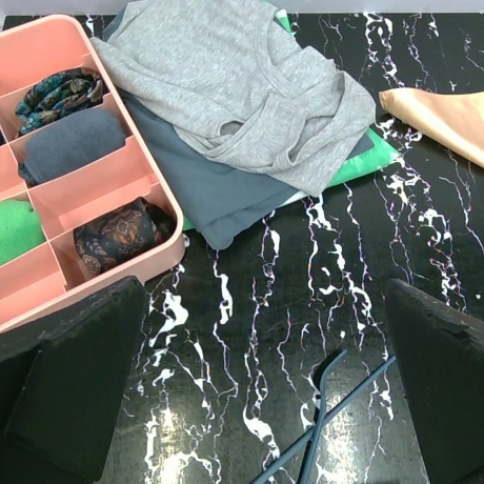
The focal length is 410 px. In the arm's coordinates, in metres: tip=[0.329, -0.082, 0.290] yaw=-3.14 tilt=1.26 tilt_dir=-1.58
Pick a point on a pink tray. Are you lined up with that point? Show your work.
Pink tray: pixel (46, 279)
Going straight down, the gripper lands at: (255, 361)
Gap right in the picture ≈ -0.217 m
Gap up in the picture ≈ 0.075 m
Picture right, in the arm's axes = (cos(yaw), sin(yaw)) = (cos(-3.14), sin(-3.14)) = (-1.000, -0.002)
Picture up, in the arm's axes = (-sin(yaw), cos(yaw)) = (0.002, -1.000)
Move = gap right × picture right + gap up × picture up = -0.217 × (-1.000, -0.002) + 0.075 × (0.002, -1.000) = (0.217, -0.075) m
Target = tip + move = (0.329, -0.082) + (0.217, -0.075) = (0.546, -0.157) m
Distance to move = √(0.217² + (-0.075)²) = 0.230 m
Lined up (within 0.02 m)? 0.230 ≥ 0.02, so no
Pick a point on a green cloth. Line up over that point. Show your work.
Green cloth: pixel (2, 230)
Going straight down, the gripper lands at: (255, 361)
Gap right in the picture ≈ -0.227 m
Gap up in the picture ≈ 0.097 m
Picture right, in the arm's axes = (cos(yaw), sin(yaw)) = (cos(-3.14), sin(-3.14)) = (-1.000, -0.002)
Picture up, in the arm's axes = (-sin(yaw), cos(yaw)) = (0.002, -1.000)
Move = gap right × picture right + gap up × picture up = -0.227 × (-1.000, -0.002) + 0.097 × (0.002, -1.000) = (0.227, -0.097) m
Target = tip + move = (0.329, -0.082) + (0.227, -0.097) = (0.556, -0.179) m
Distance to move = √(0.227² + (-0.097)²) = 0.247 m
Already lined up (within 0.02 m)? 0.247 ≥ 0.02, so no
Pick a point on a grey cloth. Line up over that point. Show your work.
Grey cloth: pixel (203, 53)
Going straight down, the gripper lands at: (255, 361)
Gap right in the picture ≈ -0.070 m
Gap up in the picture ≈ 0.334 m
Picture right, in the arm's axes = (cos(yaw), sin(yaw)) = (cos(-3.14), sin(-3.14)) = (-1.000, -0.002)
Picture up, in the arm's axes = (-sin(yaw), cos(yaw)) = (0.002, -1.000)
Move = gap right × picture right + gap up × picture up = -0.070 × (-1.000, -0.002) + 0.334 × (0.002, -1.000) = (0.071, -0.334) m
Target = tip + move = (0.329, -0.082) + (0.071, -0.334) = (0.400, -0.416) m
Distance to move = √(0.071² + (-0.334)²) = 0.341 m
Already lined up (within 0.02 m)? 0.341 ≥ 0.02, so no
